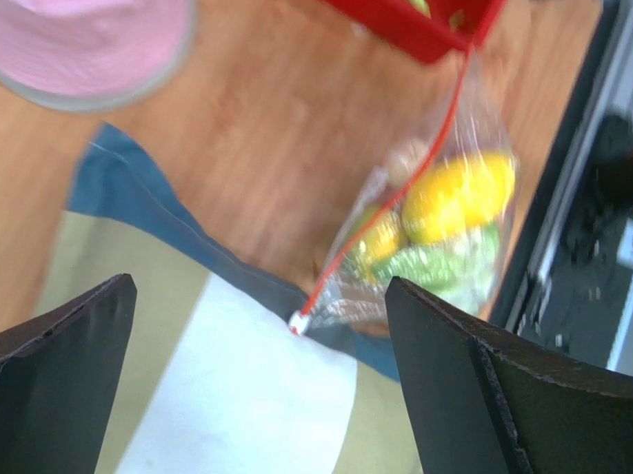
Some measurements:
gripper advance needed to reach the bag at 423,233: 15 cm
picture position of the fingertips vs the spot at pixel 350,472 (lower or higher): Higher
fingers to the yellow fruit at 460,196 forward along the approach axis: 17 cm
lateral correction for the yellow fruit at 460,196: Right
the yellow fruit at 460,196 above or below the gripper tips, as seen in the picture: Above
